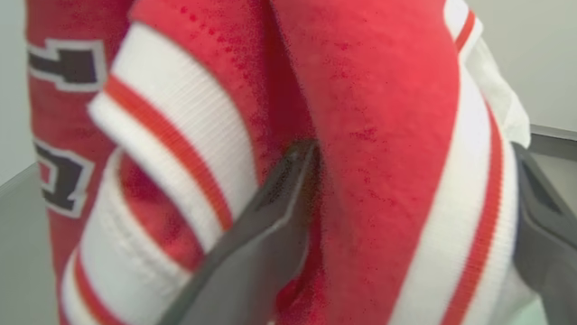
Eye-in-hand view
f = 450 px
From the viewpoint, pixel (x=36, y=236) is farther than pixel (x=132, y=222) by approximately 0.73 m.
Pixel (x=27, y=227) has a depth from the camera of 0.85 m.
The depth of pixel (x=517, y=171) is 0.09 m.
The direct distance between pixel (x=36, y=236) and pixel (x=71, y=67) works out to 0.81 m.
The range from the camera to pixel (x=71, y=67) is 0.12 m.
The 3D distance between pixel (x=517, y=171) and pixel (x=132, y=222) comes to 0.08 m.
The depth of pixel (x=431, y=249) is 0.08 m.
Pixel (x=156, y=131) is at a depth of 0.09 m.
